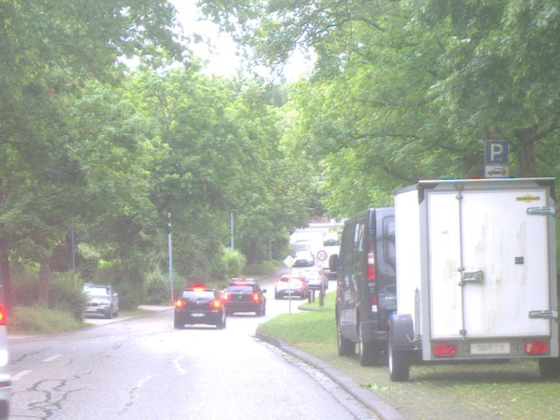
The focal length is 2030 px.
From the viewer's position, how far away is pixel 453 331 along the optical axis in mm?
20412

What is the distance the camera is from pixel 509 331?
2042 cm

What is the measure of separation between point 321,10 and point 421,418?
2925 cm

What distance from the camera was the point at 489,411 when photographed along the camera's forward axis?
1695 cm

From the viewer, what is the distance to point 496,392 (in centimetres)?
1915

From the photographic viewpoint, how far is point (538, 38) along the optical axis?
19.6 meters

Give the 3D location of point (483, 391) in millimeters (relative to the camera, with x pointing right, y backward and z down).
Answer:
(1918, -19188, 1706)

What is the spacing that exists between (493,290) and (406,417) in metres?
3.81

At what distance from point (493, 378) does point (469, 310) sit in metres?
0.99

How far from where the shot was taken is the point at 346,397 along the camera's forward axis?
1984 centimetres

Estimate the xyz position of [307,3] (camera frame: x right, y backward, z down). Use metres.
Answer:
(0.59, -43.96, -4.42)

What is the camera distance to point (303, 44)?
44274 millimetres

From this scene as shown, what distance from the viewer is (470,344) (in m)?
20.3

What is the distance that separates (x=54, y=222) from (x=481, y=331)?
2127 inches

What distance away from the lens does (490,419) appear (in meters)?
16.3

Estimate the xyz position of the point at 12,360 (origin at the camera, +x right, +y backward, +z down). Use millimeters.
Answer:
(-1555, -11792, 873)

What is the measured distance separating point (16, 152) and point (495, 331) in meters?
39.0
